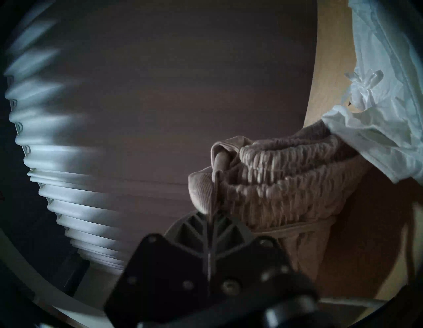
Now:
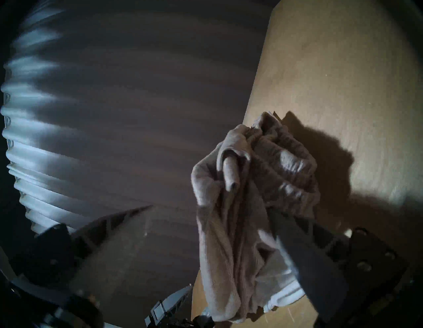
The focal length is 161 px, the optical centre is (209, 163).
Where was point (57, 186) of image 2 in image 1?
[82, 183]
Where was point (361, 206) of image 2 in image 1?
on the gripper
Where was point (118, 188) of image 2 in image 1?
[147, 172]
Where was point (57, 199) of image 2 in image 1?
[85, 197]
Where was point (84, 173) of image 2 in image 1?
[107, 161]
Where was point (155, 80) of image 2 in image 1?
[166, 26]
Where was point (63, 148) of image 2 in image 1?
[80, 138]
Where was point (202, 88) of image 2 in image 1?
[227, 20]
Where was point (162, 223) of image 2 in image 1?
hidden
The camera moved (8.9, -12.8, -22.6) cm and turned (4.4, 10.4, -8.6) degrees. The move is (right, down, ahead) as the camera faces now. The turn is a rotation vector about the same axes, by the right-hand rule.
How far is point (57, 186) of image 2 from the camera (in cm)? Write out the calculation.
Match in image 1: (82, 183)
Lens distortion: too large to triangulate
Estimated depth ≈ 119.7 cm
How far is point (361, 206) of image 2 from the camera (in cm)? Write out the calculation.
Match in image 1: it moves with the camera, so can't triangulate
Estimated depth ≈ 9.3 cm
